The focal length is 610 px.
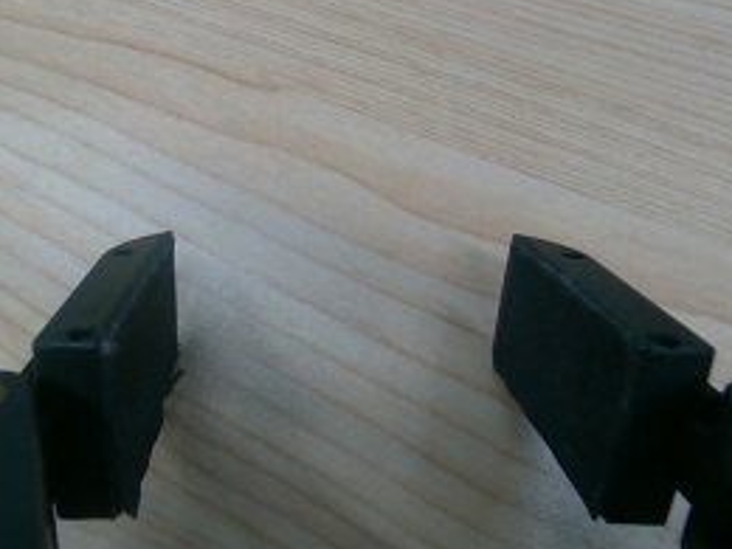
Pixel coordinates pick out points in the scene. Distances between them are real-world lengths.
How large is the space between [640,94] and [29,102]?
138mm

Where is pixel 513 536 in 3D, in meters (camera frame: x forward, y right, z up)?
(0.098, 0.022, -0.040)

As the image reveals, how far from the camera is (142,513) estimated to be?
3.61 inches

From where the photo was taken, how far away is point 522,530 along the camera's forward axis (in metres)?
0.099

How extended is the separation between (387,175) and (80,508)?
0.282 feet

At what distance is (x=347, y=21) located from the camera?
149mm

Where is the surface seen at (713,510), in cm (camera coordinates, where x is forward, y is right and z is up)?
(6.9, 3.5, -2.4)

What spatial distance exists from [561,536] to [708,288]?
56 millimetres

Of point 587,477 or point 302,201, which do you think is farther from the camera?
point 302,201

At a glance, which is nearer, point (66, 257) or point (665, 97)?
point (66, 257)

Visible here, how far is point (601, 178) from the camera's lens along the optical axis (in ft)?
0.441

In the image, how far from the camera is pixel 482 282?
11.9cm

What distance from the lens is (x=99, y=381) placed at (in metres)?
0.062

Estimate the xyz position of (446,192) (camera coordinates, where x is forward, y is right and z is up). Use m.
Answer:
(0.128, 0.016, 0.017)

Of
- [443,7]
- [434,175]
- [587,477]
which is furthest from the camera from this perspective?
[443,7]

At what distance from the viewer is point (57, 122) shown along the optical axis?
125mm

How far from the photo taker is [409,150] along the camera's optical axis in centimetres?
13.2

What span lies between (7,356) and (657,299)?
118 millimetres

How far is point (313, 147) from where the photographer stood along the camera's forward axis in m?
0.130

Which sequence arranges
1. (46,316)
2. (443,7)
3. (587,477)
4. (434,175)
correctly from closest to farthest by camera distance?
(587,477), (46,316), (434,175), (443,7)

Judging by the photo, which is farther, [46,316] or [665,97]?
[665,97]

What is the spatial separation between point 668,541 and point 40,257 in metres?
0.115
